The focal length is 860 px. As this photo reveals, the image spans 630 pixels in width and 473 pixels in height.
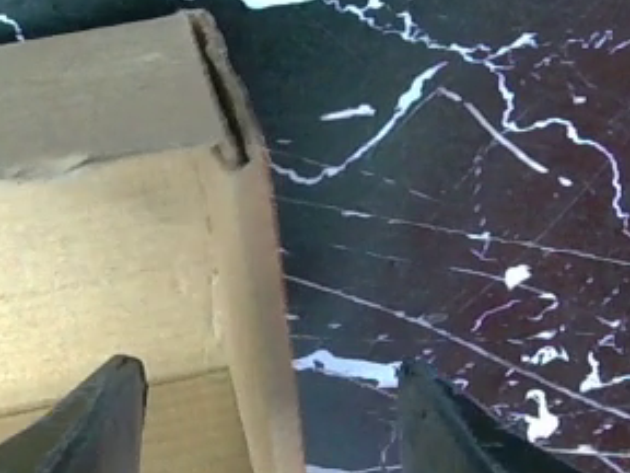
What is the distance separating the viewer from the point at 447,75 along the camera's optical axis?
18.2 centimetres

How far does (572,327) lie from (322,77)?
0.108m

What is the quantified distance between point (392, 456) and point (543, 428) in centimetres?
16.5

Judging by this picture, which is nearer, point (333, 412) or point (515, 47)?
point (515, 47)

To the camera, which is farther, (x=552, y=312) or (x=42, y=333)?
(x=552, y=312)

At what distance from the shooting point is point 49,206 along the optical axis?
17.3 cm

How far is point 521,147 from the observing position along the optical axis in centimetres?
19.8

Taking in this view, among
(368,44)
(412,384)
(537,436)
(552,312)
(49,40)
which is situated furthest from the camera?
(552,312)

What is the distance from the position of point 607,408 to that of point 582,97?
0.360 ft

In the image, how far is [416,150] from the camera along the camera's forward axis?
0.627 feet

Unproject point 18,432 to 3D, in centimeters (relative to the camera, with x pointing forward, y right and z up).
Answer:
(8.8, -3.1, -2.0)

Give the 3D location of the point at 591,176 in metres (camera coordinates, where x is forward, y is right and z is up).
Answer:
(0.208, 0.066, 0.015)

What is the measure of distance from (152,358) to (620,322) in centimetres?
12.9

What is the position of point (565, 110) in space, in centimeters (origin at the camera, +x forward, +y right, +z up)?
(19.5, 5.6, 2.8)

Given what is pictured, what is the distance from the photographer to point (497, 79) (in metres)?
0.186

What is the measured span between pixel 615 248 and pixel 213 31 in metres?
0.125

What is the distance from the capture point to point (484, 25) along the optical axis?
17.8 centimetres

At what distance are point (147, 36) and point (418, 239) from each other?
0.285ft

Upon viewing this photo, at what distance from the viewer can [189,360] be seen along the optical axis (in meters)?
0.205

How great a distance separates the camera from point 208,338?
0.202m

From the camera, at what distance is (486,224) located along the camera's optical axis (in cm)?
20.9

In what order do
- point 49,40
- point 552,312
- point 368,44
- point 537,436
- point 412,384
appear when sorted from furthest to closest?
point 552,312, point 368,44, point 49,40, point 412,384, point 537,436

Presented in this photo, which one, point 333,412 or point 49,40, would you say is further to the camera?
point 333,412
